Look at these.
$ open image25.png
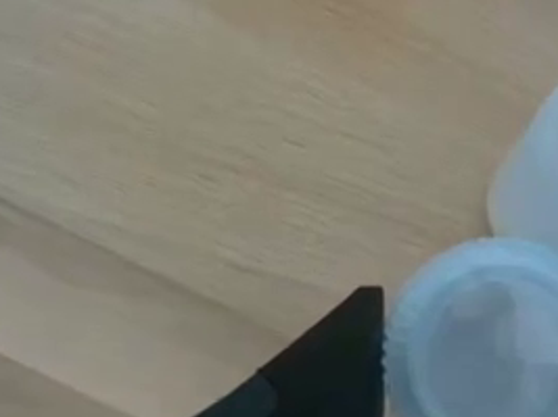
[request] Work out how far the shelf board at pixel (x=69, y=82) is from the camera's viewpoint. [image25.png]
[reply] ~167 mm
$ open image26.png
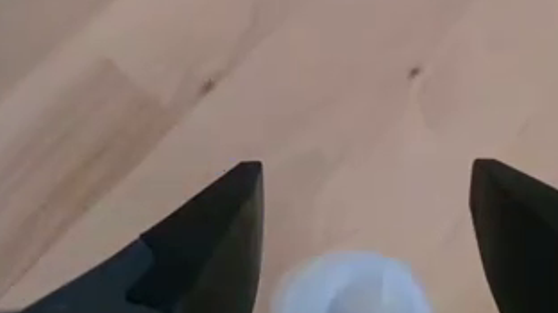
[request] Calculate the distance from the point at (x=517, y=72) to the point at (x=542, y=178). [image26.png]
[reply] ~41 mm
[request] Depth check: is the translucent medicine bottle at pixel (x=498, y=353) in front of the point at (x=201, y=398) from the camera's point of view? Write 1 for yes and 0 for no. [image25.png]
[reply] 1
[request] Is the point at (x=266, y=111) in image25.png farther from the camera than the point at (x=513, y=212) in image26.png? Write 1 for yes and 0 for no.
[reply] 1
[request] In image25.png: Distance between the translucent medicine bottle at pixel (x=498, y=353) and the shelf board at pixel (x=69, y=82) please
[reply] ~120 mm
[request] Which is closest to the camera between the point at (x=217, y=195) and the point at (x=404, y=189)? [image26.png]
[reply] the point at (x=217, y=195)
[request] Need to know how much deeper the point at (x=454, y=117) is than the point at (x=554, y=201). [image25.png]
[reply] ~44 mm
